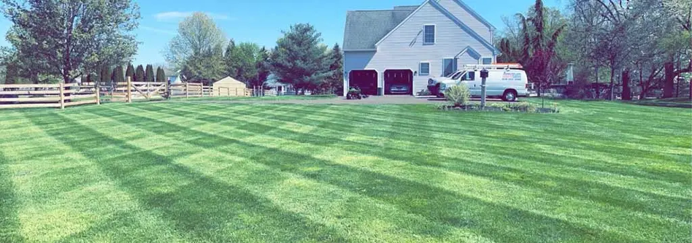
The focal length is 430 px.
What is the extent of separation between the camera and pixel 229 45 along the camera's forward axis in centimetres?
5872

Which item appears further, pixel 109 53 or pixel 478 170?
pixel 109 53

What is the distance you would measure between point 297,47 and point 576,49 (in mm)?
17374

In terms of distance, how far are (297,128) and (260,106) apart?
6.87 m

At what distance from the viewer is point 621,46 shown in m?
20.9

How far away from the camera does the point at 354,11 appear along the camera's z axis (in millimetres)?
30781

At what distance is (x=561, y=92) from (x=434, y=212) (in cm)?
2478

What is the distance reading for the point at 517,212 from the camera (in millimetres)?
3475

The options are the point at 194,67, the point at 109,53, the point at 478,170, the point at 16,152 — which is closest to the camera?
the point at 478,170

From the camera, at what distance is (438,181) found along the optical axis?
444 cm

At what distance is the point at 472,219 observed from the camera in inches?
131

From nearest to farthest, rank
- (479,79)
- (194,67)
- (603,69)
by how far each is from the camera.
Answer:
(479,79) < (603,69) < (194,67)

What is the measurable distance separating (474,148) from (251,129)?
4.50m

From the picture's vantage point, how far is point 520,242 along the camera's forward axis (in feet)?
9.50

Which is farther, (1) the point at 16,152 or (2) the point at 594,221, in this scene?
(1) the point at 16,152

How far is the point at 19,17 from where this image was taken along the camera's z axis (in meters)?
20.5

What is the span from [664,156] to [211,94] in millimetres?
33347

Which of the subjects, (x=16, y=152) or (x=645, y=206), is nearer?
(x=645, y=206)

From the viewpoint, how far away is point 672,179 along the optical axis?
450 centimetres

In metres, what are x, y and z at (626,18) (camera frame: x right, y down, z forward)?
(13.80, -5.06, 21.08)

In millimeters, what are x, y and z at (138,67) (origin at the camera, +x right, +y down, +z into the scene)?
(-22105, -5806, 45781)

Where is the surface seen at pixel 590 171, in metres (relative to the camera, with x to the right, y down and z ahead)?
(2.81, 0.57, 4.91)

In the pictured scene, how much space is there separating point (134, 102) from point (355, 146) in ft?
58.5
